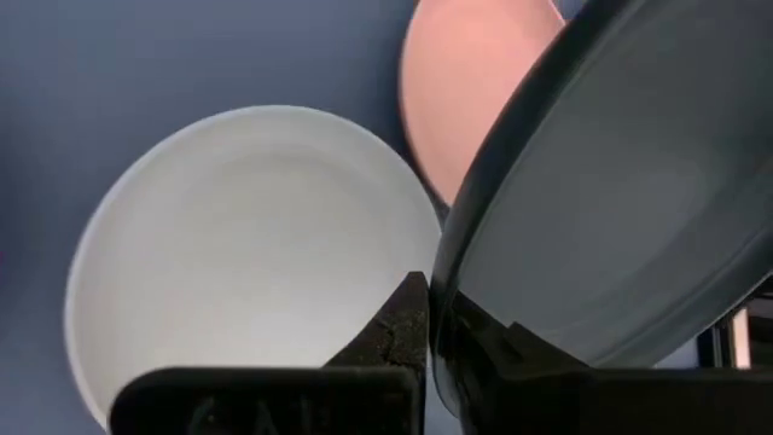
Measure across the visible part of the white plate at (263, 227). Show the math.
Real size ~ 18.6 cm
Edge pixels: (66, 297), (427, 195)
Size in the image = sqrt((427 - 66)**2 + (297 - 195)**2) = 375 px
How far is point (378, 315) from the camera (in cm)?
7.8
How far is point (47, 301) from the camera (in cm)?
17.1
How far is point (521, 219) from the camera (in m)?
0.118
